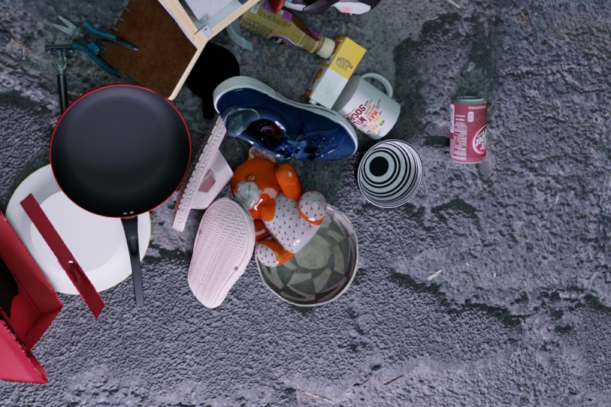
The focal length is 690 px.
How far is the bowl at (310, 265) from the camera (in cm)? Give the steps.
Edges: (270, 289), (352, 224)
Actual span ≈ 18.0 cm
Span in the image = √((352 - 270)² + (289 - 224)²) = 105 px
Distance = focal length · actual span / span in the image = 690 · 18.0 / 105 = 118.3 cm
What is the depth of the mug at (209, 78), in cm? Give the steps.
Edges: (236, 58), (202, 113)
Actual span ≈ 10.3 cm
Span in the image = √((236 - 202)² + (113 - 58)²) = 65 px
Distance = focal length · actual span / span in the image = 690 · 10.3 / 65 = 109.3 cm
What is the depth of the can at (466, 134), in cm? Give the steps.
Edges: (468, 96), (468, 163)
Actual span ≈ 11.9 cm
Span in the image = 163 - 96 = 67 px
Distance = focal length · actual span / span in the image = 690 · 11.9 / 67 = 122.6 cm
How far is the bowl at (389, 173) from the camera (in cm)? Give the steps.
Edges: (389, 139), (389, 208)
Actual span ≈ 12.0 cm
Span in the image = 208 - 139 = 69 px
Distance = focal length · actual span / span in the image = 690 · 12.0 / 69 = 120.0 cm
